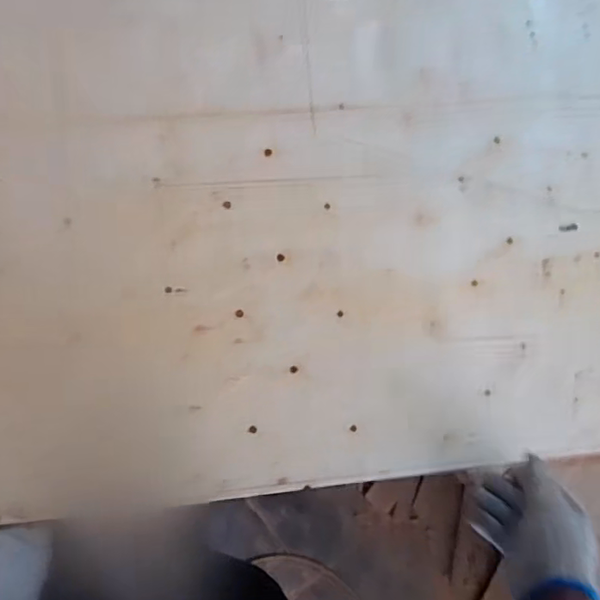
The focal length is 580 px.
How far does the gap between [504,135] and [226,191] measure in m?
0.319

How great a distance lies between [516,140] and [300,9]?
27.8 cm

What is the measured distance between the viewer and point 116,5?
0.635 metres

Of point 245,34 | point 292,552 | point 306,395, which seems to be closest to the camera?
point 292,552

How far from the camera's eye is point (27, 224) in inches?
22.14

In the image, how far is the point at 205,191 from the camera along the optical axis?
622mm

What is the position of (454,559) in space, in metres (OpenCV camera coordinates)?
(0.145, 0.253, 0.552)

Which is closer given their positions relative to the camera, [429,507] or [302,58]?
[429,507]

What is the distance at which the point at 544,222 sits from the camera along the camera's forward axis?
0.716 m

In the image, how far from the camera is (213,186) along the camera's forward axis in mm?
625

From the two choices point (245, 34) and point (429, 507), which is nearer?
point (429, 507)

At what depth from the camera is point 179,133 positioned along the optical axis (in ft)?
2.076

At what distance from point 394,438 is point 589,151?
40.2cm

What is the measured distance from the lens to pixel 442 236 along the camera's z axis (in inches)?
26.58

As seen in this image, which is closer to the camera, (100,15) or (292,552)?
(292,552)

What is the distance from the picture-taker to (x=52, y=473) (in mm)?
535

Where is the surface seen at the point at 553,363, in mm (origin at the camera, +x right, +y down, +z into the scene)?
(275, 79, 689)

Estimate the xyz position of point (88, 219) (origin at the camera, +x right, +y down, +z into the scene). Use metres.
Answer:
(-0.216, -0.077, 0.581)

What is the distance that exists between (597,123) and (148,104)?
50.5 centimetres

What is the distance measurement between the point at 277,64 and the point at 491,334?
372 mm

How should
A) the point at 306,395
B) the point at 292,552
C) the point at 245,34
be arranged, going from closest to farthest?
the point at 292,552 < the point at 306,395 < the point at 245,34

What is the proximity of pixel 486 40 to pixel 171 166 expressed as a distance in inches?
15.23

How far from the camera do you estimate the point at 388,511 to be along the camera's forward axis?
576mm
